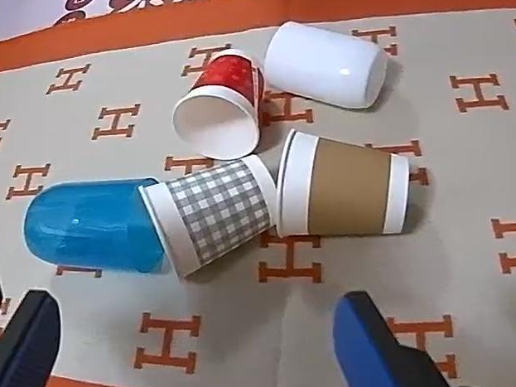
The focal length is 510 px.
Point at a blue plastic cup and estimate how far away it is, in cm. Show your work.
Position in the image: (77, 224)
Opposite edges: (90, 181), (95, 268)
Apparent size = √((95 − 90)² + (268 − 181)²) = 87 px
Real size ≈ 6.6 cm
Depth = focal length × real size ÷ apparent size = 510 × 6.6 ÷ 87 = 38.7 cm
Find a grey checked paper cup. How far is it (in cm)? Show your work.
Position in the image: (205, 214)
Opposite edges: (199, 171), (233, 248)
Apparent size = √((233 − 199)² + (248 − 171)²) = 84 px
Real size ≈ 5.8 cm
Depth = focal length × real size ÷ apparent size = 510 × 5.8 ÷ 84 = 35.2 cm
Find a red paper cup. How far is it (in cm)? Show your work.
Position in the image: (215, 116)
Opposite edges: (197, 151), (259, 69)
Apparent size = √((259 − 197)² + (151 − 69)²) = 103 px
Real size ≈ 8.8 cm
Depth = focal length × real size ÷ apparent size = 510 × 8.8 ÷ 103 = 43.6 cm
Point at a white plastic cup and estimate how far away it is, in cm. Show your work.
Position in the image: (316, 64)
Opposite edges: (266, 50), (383, 80)
Apparent size = √((383 − 266)² + (80 − 50)²) = 121 px
Real size ≈ 10.2 cm
Depth = focal length × real size ÷ apparent size = 510 × 10.2 ÷ 121 = 43.0 cm
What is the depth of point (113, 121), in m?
0.51
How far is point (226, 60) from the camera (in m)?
0.43
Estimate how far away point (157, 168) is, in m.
0.45
